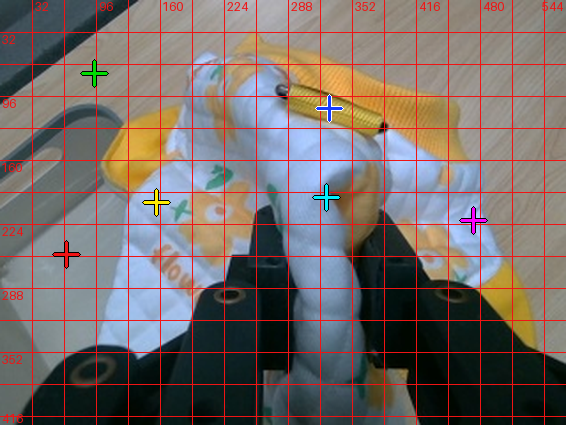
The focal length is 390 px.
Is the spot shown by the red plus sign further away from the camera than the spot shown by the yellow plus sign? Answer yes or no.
Yes.
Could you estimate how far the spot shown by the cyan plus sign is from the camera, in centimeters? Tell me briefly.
7.5 cm.
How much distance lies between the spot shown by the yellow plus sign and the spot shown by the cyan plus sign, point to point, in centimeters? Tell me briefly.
Straight line: 7.5 cm.
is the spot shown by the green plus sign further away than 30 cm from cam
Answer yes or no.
Yes.
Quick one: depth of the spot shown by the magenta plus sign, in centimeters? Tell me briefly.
Depth: 13.3 cm.
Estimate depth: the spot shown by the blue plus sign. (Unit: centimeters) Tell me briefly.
Roughly 8.5 cm from the viewpoint.
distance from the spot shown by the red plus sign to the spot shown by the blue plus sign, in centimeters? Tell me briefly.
About 35.1 cm.
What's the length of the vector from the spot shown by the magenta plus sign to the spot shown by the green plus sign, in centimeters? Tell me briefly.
About 43.9 cm.
